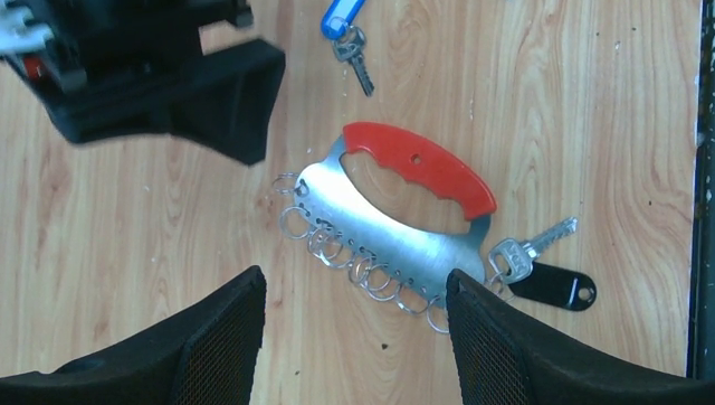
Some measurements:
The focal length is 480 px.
true distance the spot at [488, 402] to the spot at [635, 204] = 204 mm
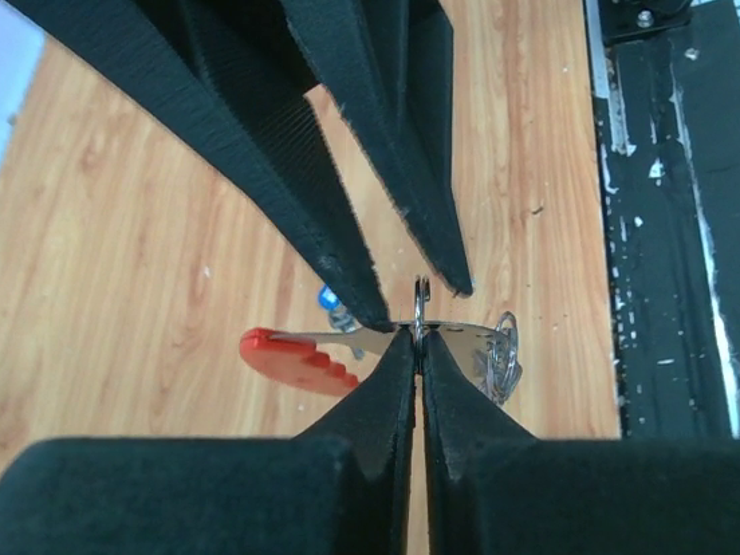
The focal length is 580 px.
true distance the spot at [430, 443] to the spot at [668, 270] = 366 mm
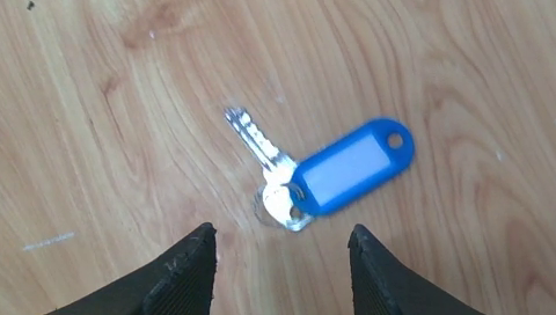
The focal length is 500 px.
true distance the spot at [554, 225] to the spot at [353, 74] = 89 mm
